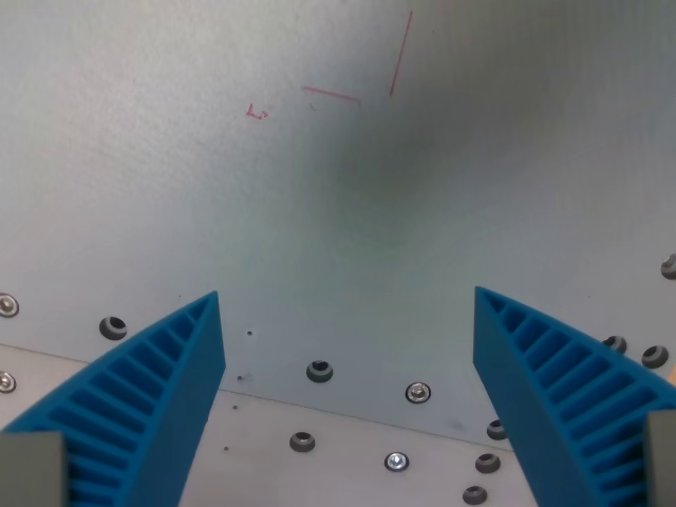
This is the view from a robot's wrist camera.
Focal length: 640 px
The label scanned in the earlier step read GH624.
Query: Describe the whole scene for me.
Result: Two blue ribbed gripper fingers reach in over a pale, mostly bare surface. Dark round holes and a few screws are spread across the lower part, on both sides of a thin seam. There are some thin red marks near the top, and a bit of something orange shows at the right edge.
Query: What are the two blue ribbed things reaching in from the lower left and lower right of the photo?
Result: They are the fingers of the gripper.
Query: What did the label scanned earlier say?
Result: The label scanned earlier said GH624.
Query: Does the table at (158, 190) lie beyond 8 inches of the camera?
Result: Yes.
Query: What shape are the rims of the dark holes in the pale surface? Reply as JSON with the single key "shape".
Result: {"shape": "round"}
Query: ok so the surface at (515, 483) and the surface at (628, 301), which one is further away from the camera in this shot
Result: The surface at (515, 483).
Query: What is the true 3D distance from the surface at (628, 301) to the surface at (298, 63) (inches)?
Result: 11.0 inches.
